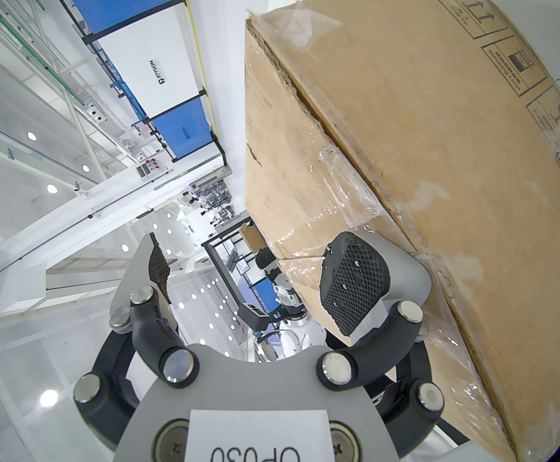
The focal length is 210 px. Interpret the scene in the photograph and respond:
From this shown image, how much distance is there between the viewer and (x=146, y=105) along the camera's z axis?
10.119ft

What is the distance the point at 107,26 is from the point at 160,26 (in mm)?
568

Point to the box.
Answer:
(393, 131)

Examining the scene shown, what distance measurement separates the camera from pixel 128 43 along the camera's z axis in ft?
7.262

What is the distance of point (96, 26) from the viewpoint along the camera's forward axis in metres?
1.890

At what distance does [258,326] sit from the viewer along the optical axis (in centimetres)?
39.7

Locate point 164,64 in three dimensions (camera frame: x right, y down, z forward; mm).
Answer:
(-1415, -2089, 2680)

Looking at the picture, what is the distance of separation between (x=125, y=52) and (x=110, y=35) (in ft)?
0.828

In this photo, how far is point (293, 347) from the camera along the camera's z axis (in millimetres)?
492

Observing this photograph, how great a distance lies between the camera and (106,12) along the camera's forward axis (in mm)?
1830

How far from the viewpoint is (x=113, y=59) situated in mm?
2278

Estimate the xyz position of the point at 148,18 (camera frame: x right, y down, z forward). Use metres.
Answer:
(-1.332, -2.228, 2.106)

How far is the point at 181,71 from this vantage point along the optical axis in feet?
9.584
